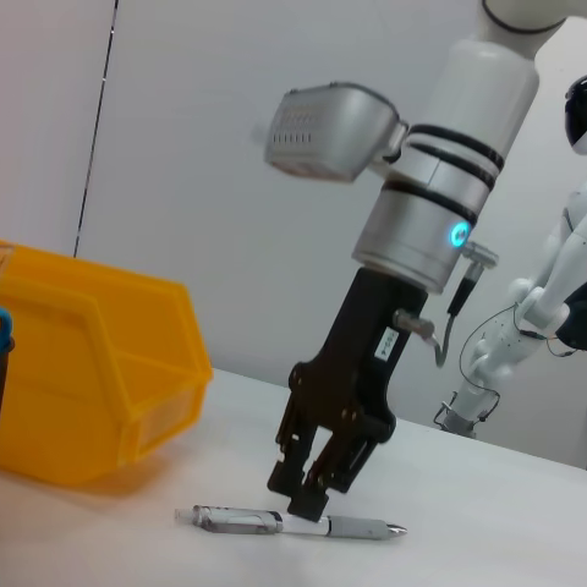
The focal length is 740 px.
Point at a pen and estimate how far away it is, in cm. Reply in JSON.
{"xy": [224, 520], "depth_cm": 43.9}
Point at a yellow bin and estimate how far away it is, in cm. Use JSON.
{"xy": [109, 369], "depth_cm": 41.7}
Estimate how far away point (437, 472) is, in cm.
62.0
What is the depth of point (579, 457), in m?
2.059
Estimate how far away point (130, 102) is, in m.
0.842
